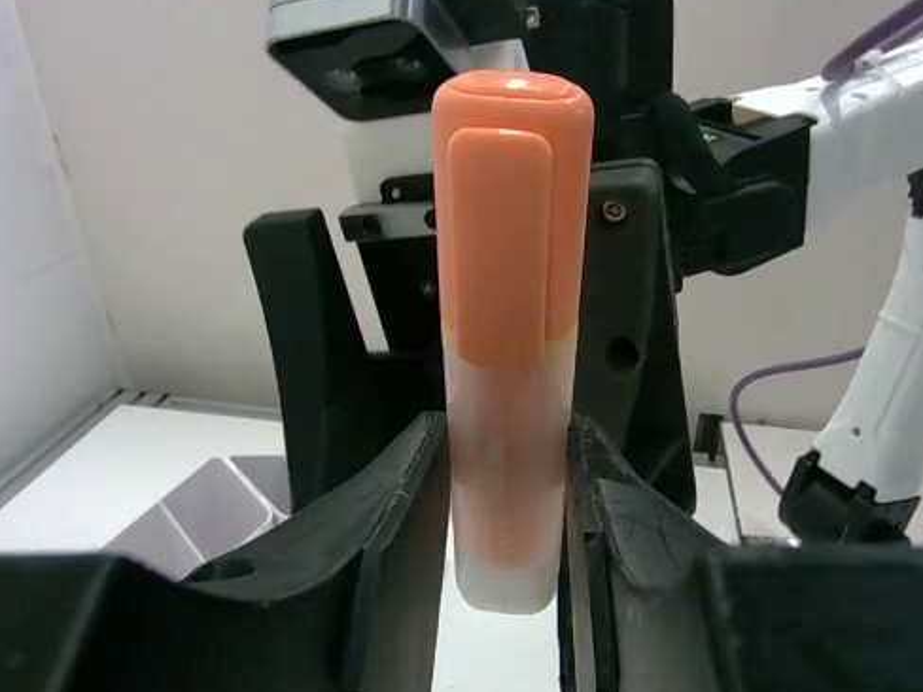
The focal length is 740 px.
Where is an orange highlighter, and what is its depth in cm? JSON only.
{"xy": [511, 131], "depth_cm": 10.8}
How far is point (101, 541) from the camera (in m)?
0.65
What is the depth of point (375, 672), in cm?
8.3
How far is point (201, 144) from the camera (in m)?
0.79
